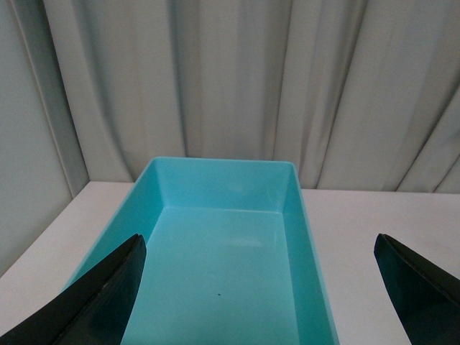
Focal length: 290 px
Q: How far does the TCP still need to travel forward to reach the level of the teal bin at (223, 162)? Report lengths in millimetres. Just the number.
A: 346
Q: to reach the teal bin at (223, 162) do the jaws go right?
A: No
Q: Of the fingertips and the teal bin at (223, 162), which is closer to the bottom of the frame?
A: The fingertips
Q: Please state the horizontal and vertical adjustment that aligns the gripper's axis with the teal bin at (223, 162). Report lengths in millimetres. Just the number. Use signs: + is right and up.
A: (-18, -147)
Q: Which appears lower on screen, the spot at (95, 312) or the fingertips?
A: The spot at (95, 312)
